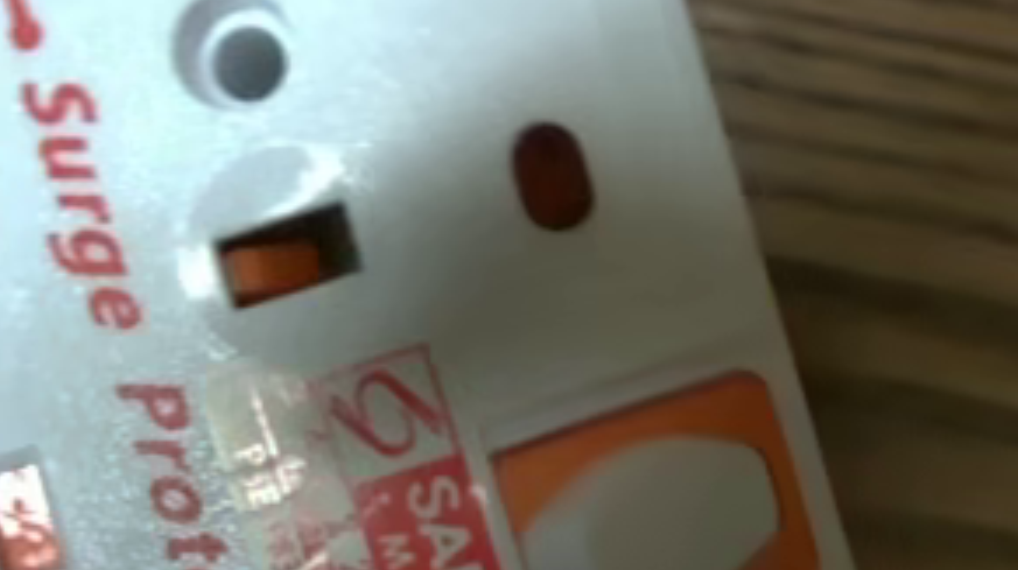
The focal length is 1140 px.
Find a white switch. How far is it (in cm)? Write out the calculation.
Pixel: (662, 519)
Edges: (526, 562), (774, 500)
Span in pixels = sqrt((774 - 526)^2 + (562 - 500)^2) = 256 px
Actual span ≈ 1.7 cm
Distance from the camera = focal length * actual span / span in pixels = 1140 * 1.7 / 256 = 7.6 cm
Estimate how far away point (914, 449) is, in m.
0.10
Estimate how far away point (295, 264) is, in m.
0.07
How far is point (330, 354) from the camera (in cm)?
7.2
